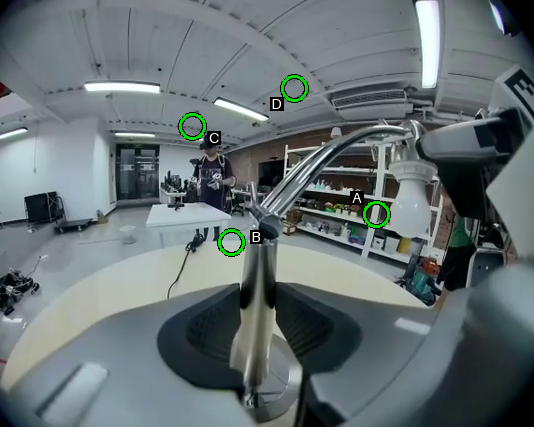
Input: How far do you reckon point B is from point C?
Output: 524 cm
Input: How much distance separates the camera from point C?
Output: 405 cm
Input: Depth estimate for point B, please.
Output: 62 cm
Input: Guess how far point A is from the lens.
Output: 201 cm
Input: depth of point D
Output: 217 cm
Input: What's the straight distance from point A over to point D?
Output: 269 cm
